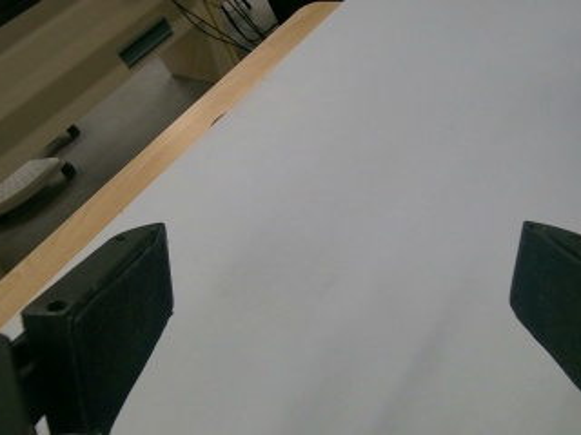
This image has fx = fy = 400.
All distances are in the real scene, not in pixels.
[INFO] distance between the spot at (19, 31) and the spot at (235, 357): 125.3 centimeters
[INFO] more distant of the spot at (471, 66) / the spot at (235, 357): the spot at (471, 66)
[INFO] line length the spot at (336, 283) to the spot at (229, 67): 155.5 centimeters
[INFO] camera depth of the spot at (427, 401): 18.5 centimeters
